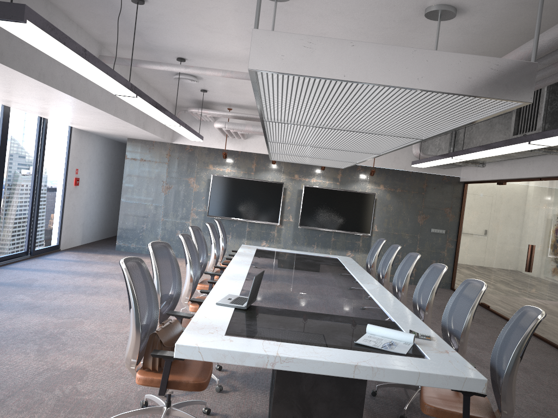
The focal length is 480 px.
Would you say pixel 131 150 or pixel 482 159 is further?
pixel 131 150

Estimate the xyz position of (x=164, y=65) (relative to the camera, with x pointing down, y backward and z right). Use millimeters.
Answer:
(-1835, -6152, -1453)

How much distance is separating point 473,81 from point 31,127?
815cm

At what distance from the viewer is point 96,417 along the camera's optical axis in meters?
3.41

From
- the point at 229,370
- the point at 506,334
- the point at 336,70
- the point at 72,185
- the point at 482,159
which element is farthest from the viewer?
the point at 72,185

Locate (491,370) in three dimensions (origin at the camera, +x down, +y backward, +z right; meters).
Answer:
(1.15, -3.42, 1.50)

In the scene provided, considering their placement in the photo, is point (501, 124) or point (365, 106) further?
point (501, 124)

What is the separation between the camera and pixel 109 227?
12.9 metres

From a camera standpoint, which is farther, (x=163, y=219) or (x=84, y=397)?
(x=163, y=219)

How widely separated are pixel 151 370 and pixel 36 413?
36.5 inches

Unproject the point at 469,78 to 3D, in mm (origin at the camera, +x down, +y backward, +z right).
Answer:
(-626, -2307, 909)

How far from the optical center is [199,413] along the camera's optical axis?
144 inches

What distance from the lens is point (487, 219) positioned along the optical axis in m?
9.47

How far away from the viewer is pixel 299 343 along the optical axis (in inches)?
127

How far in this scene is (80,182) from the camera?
10.6 m

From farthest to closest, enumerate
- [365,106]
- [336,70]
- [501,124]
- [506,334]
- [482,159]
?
1. [482,159]
2. [501,124]
3. [506,334]
4. [365,106]
5. [336,70]

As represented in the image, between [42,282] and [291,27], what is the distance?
5197mm

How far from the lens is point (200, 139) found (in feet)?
27.0

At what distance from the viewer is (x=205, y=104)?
32.8 feet

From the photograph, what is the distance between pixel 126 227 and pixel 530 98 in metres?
9.76

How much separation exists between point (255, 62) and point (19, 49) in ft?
10.3

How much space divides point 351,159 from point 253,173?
427 centimetres

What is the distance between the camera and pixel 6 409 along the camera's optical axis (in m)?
3.37
